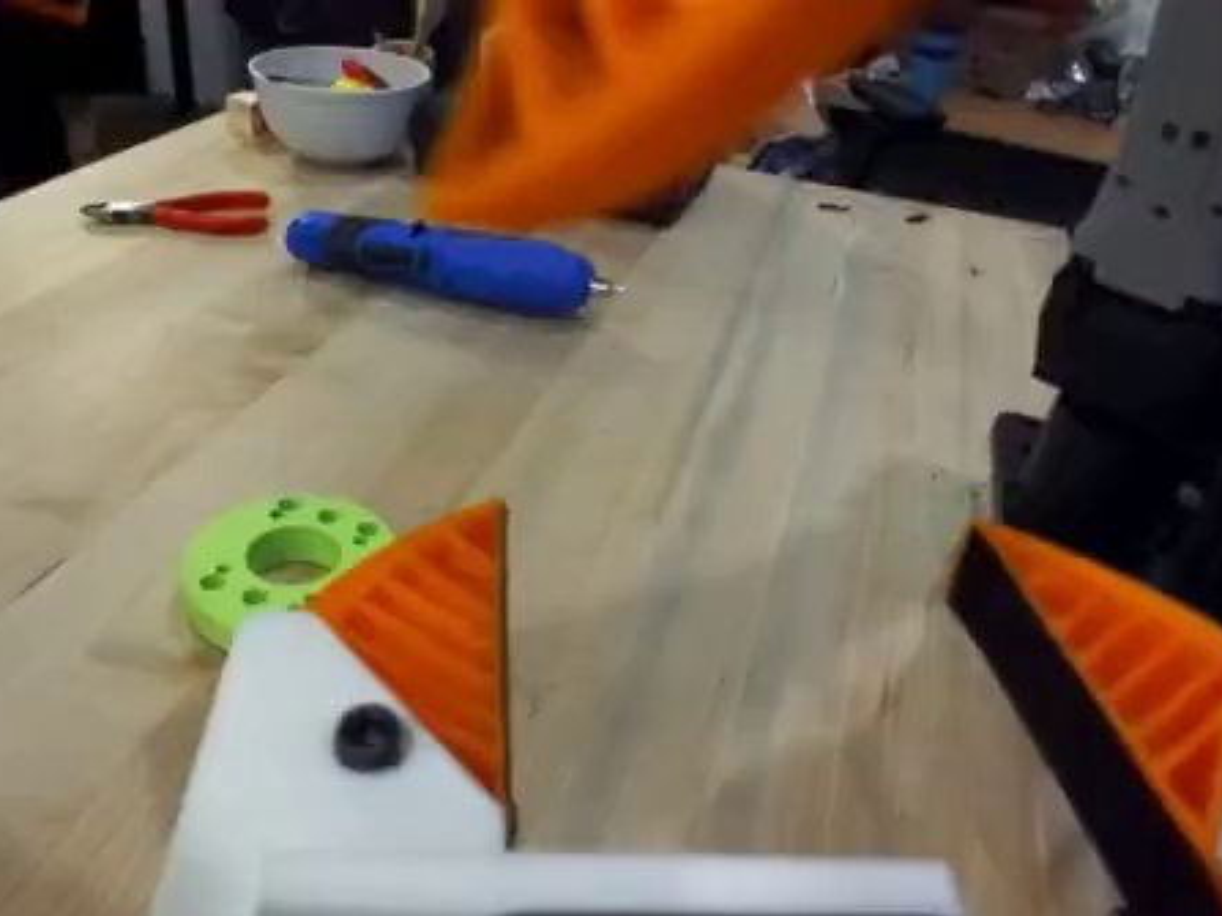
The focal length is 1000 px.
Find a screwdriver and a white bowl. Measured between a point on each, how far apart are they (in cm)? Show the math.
Screwdriver: at (496, 272), depth ≈ 62.2 cm
White bowl: at (337, 124), depth ≈ 80.9 cm
Gap in the image plane ≈ 20.8 cm
Depth gap = 80.9 − 62.2 = 18.7 cm
Straight-line distance = √(gap in the image plane² + depth gap²) = √(20.8² + 18.7²) = 28.0 cm
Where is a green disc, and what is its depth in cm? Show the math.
Location: (277, 548)
Opposite edges: (183, 604), (356, 505)
Span in pixels = √((356 − 183)² + (604 − 505)²) = 199 px
Physical span ≈ 8.5 cm
Depth = focal length × physical span ÷ span in pixels = 1000 × 8.5 ÷ 199 = 42.7 cm
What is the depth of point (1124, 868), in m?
0.160
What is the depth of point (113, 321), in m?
0.599
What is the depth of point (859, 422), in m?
0.564
